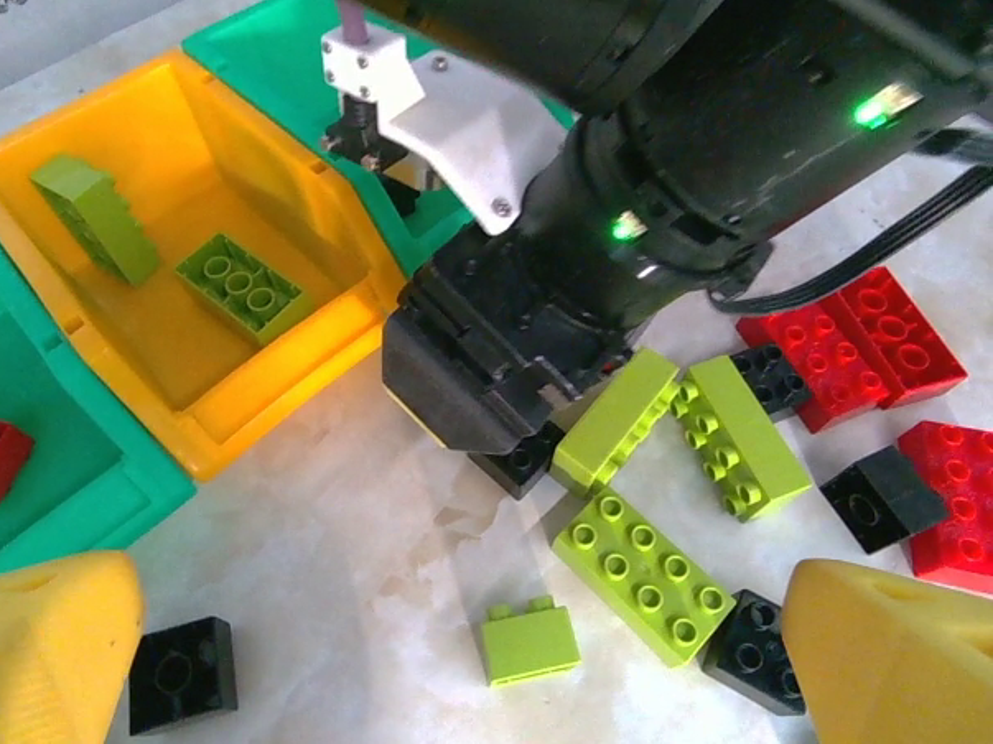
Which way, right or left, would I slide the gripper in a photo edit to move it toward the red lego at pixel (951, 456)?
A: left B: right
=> B
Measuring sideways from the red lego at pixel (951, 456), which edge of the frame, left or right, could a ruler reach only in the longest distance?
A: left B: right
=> A
